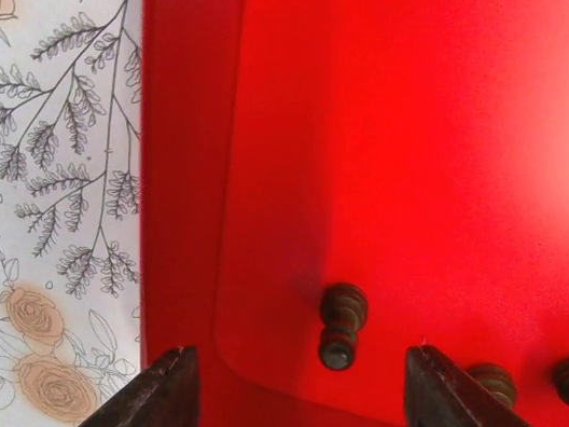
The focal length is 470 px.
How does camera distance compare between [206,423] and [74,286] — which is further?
[74,286]

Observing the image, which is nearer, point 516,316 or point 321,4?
point 321,4

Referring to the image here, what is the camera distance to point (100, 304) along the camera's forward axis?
0.181 m

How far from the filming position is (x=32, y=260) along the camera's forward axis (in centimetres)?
17.9

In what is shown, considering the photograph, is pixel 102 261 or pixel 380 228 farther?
pixel 102 261

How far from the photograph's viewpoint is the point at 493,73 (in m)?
0.113

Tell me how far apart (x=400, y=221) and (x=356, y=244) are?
0.015 m

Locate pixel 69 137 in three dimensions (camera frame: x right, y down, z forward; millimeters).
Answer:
(-70, -25, 152)

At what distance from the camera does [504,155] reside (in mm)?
121

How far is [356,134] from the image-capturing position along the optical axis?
5.01 inches

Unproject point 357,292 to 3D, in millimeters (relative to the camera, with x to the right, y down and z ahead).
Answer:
(23, 25, 147)

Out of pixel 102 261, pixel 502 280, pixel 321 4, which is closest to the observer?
pixel 321 4

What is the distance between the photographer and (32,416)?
8.76 inches

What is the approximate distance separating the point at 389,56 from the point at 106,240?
114mm

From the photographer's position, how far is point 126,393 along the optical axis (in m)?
0.072

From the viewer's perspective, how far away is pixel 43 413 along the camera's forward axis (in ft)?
0.720

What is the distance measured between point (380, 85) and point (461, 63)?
20 mm

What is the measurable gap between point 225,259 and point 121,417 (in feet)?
0.300

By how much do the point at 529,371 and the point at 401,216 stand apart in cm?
6.8

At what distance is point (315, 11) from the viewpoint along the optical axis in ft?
0.381

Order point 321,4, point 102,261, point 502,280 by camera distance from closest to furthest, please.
point 321,4 → point 502,280 → point 102,261

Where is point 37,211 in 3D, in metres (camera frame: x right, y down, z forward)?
(-0.089, -0.001, 0.168)

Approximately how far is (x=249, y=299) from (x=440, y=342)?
6.4 cm
